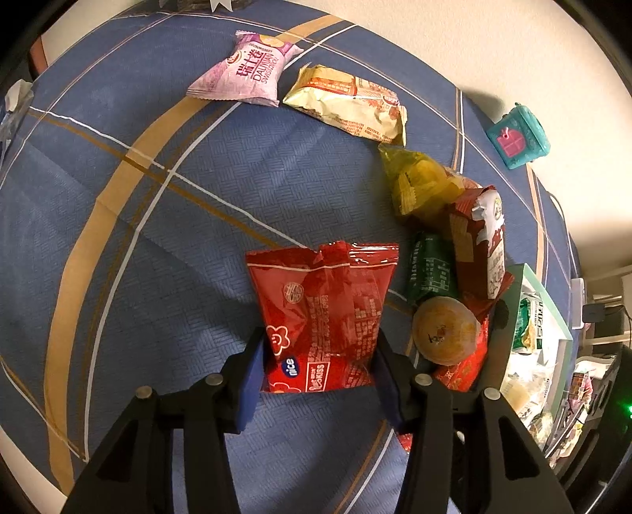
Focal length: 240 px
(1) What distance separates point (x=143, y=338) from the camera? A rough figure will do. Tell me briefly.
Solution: 106 mm, roughly.
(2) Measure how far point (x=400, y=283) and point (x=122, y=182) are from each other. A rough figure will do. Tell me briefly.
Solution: About 199 mm apart.
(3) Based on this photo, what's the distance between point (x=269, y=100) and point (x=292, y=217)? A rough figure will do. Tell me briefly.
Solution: ~85 mm
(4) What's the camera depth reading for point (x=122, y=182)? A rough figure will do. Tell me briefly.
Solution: The depth is 112 mm.
